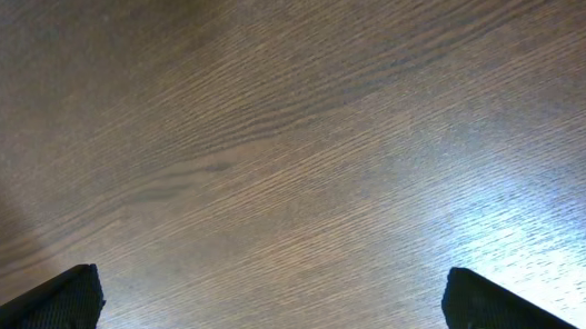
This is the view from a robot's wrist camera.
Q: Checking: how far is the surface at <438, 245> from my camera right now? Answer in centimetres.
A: 26.6 centimetres.
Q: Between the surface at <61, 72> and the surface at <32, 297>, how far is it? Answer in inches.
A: 10.1 inches.
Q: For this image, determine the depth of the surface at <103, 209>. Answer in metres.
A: 0.290 metres.
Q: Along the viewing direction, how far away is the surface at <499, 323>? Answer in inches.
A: 3.0 inches.
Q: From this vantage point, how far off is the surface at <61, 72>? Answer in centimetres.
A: 26.9 centimetres.
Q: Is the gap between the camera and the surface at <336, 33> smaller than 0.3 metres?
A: Yep.
